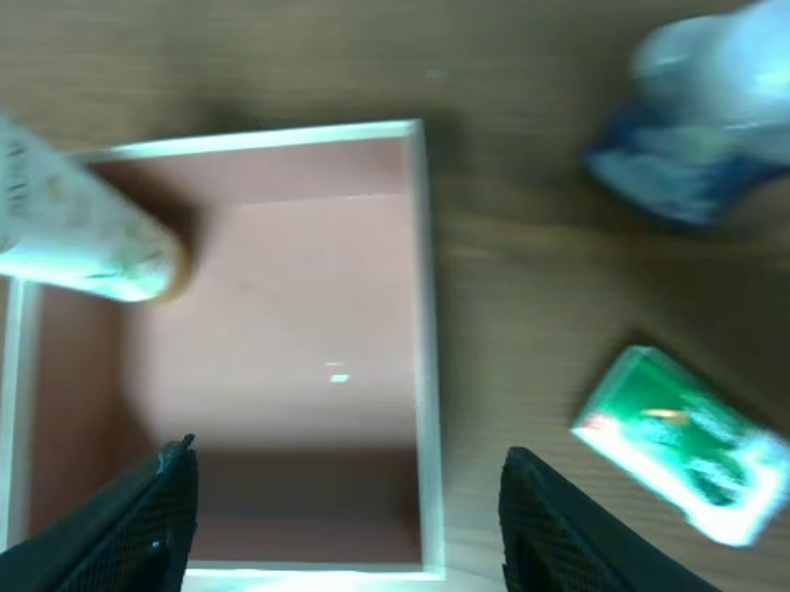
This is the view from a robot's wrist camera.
Operator: If the photo is rotated 90 degrees clockwise, which ends up farther left: the green packet at (715, 461) or the small bottle at (739, 115)?
Robot: the green packet
Operator: Which thirds line would the small bottle at (739, 115) have to cross the centre of the frame to reach: left or right?
Robot: left
Operator: If you slide a card upward over the picture from the bottom, which of the small bottle at (739, 115) or the green packet at (715, 461) disappears later?
Robot: the small bottle
Operator: Scanning the image from right to left, would you reach the green packet at (715, 461) after or before the gripper?
Robot: before
Operator: To hold on to the small bottle at (739, 115) for as long as possible while panning, which way should the camera go, right or left?
Robot: right
Operator: Which half of the picture (left or right) would you mask so that the green packet at (715, 461) disappears?
Robot: right
